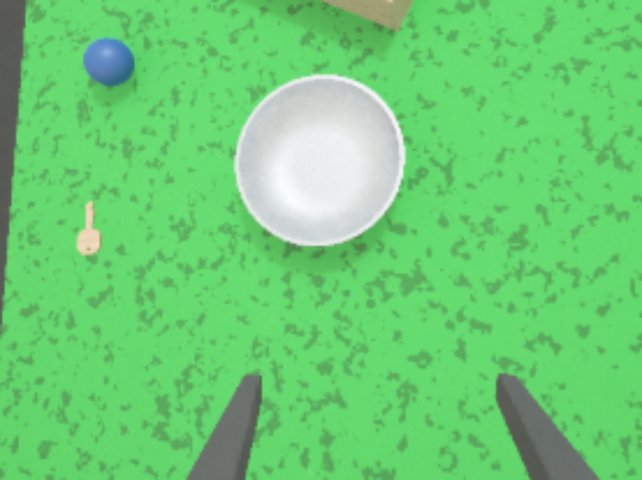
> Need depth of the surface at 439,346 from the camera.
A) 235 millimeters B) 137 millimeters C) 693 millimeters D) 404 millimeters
D
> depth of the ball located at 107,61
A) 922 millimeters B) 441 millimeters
B
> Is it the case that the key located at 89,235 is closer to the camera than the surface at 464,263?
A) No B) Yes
A
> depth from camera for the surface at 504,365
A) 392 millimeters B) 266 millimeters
A
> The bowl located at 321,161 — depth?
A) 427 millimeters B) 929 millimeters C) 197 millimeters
A
